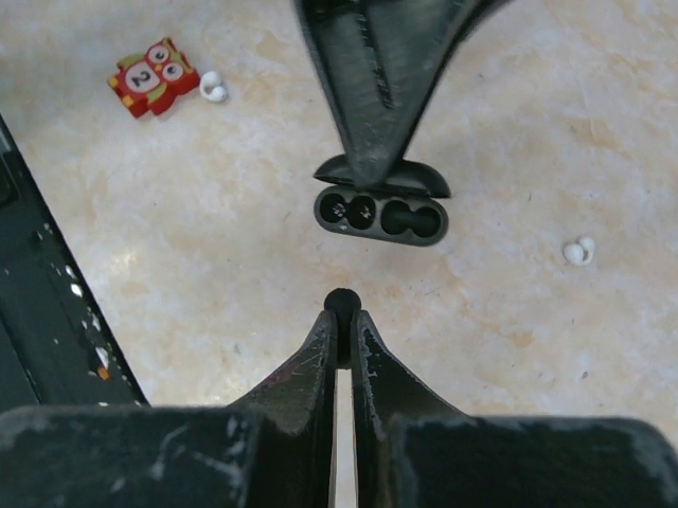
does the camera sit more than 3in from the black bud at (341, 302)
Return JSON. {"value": true}
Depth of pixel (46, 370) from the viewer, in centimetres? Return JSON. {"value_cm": 36.2}
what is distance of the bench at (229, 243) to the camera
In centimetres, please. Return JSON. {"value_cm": 39.2}
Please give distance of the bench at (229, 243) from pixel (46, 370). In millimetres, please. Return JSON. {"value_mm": 170}
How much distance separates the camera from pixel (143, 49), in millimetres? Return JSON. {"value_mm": 443}
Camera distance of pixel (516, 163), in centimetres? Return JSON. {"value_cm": 41.0}
